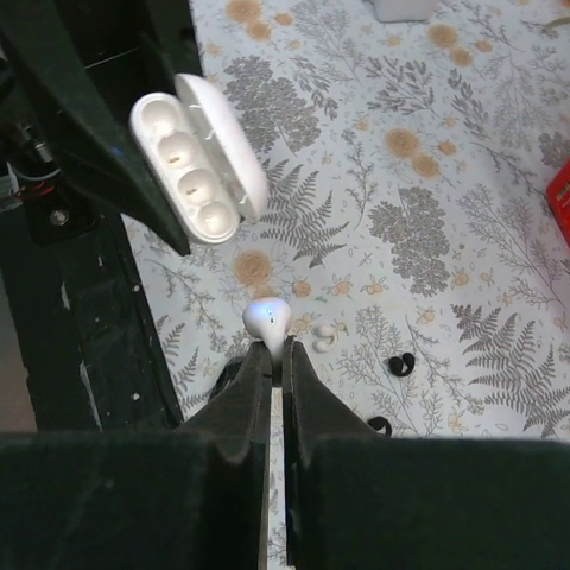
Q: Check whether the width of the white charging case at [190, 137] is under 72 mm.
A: Yes.
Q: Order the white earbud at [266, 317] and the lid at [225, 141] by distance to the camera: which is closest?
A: The white earbud.
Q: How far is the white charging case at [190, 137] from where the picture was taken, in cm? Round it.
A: Roughly 20 cm from the viewpoint.
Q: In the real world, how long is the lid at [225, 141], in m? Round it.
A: Looks like 0.06 m.
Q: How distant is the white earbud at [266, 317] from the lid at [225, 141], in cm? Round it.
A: Around 8 cm.
